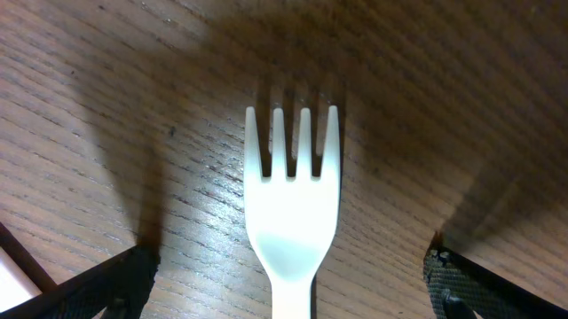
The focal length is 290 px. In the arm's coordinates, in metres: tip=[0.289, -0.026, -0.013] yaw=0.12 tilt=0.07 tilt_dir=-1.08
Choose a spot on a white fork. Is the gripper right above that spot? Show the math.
White fork: pixel (290, 203)
Where the gripper would land: (283, 261)
Gap right in the picture ≈ 0.001 m
Gap up in the picture ≈ 0.028 m
Picture right, in the arm's axes = (cos(yaw), sin(yaw)) = (cos(0.12), sin(0.12)) = (0.993, 0.120)
Picture up, in the arm's axes = (-sin(yaw), cos(yaw)) = (-0.120, 0.993)
Move = gap right × picture right + gap up × picture up = 0.001 × (0.993, 0.120) + 0.028 × (-0.120, 0.993) = (-0.002, 0.028) m
Target = tip + move = (0.289, -0.026) + (-0.002, 0.028) = (0.287, 0.002) m
Length of the move = √((-0.002)² + 0.028²) = 0.028 m
Lined up (within 0.02 m)? 0.028 ≥ 0.02, so no
